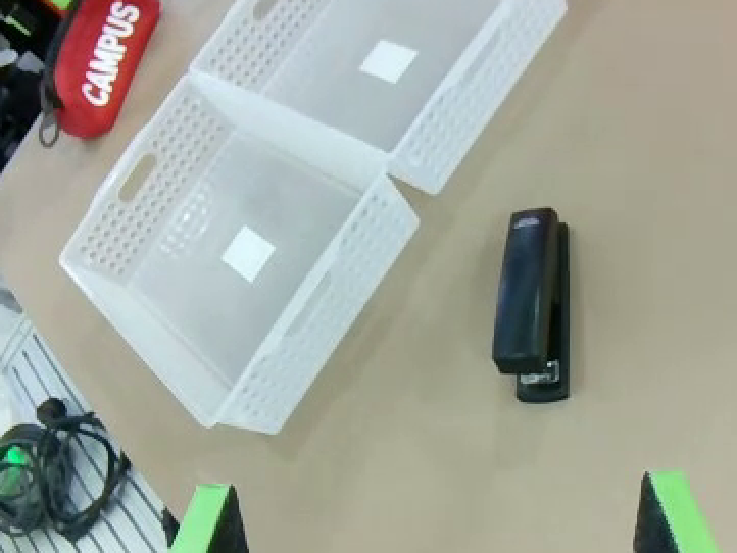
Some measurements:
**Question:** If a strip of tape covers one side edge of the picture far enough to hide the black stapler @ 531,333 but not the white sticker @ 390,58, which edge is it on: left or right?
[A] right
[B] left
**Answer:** A

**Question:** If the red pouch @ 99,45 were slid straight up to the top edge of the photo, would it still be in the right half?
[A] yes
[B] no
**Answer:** B

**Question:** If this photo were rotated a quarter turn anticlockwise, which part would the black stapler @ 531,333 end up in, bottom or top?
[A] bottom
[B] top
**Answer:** B

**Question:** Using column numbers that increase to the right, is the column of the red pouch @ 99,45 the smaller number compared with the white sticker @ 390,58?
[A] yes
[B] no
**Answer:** A

